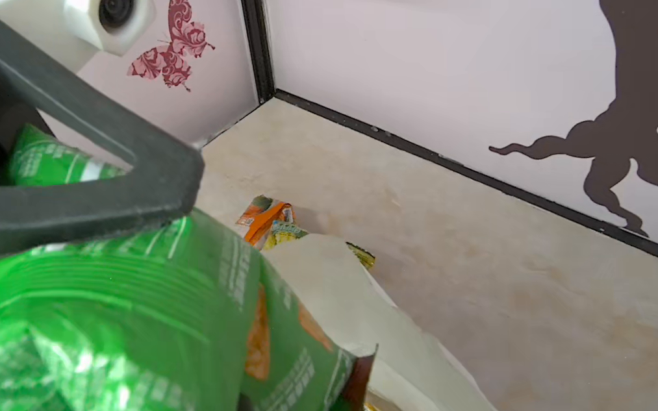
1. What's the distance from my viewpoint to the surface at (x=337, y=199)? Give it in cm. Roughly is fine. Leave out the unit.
70
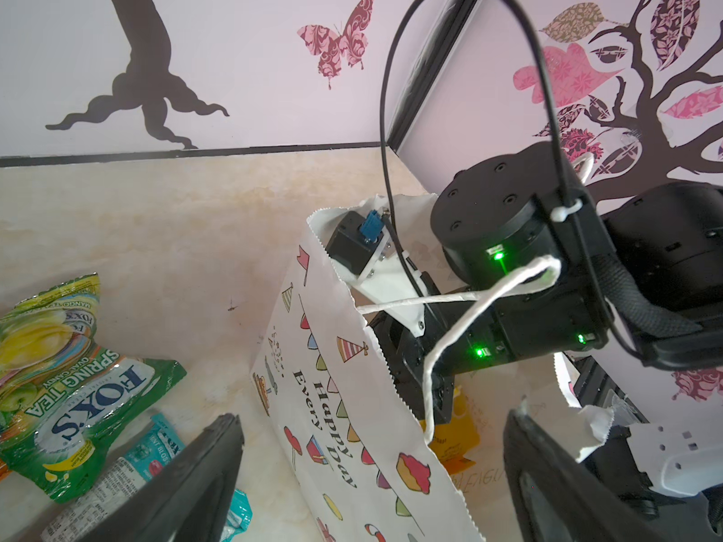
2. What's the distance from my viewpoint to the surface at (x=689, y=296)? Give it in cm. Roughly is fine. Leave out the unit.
14
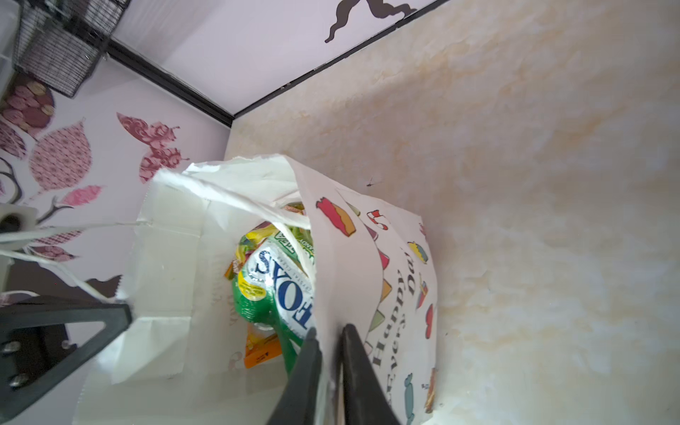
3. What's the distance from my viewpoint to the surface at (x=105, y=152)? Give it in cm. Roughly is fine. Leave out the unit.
59
